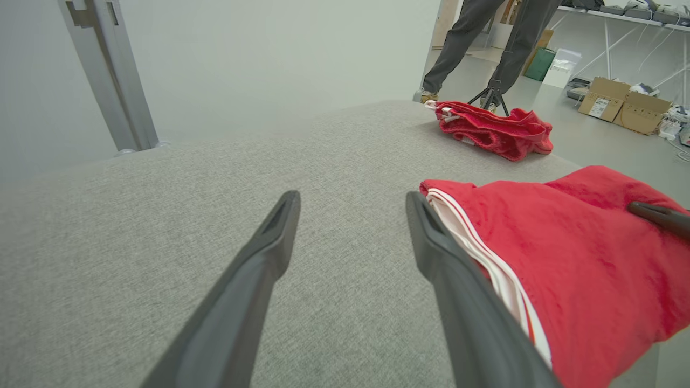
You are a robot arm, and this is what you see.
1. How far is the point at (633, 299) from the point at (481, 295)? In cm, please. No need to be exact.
21 cm
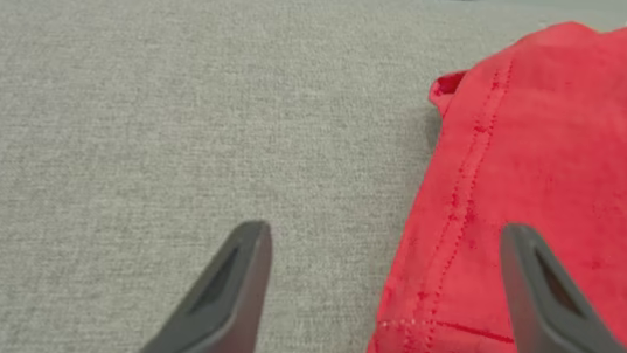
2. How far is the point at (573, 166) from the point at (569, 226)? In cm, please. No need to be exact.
2 cm
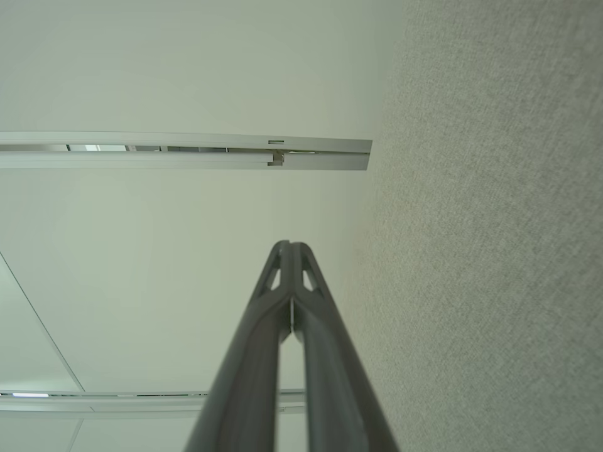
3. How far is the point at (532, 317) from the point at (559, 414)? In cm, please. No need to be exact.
4 cm
